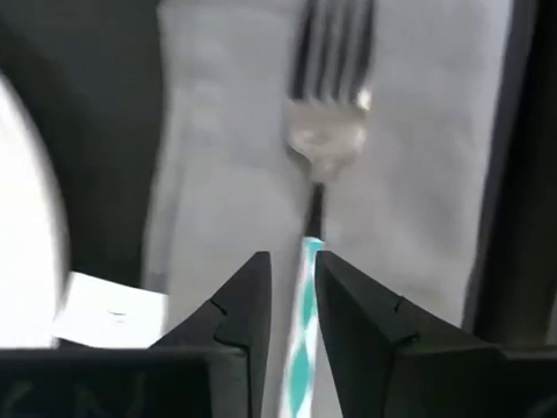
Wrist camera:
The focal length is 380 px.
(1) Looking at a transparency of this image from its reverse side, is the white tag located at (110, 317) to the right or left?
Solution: right
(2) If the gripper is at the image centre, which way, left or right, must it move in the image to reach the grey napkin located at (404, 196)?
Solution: right
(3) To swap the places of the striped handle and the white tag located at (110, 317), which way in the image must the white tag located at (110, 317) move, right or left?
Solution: right
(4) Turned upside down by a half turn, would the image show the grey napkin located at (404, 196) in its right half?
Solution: no
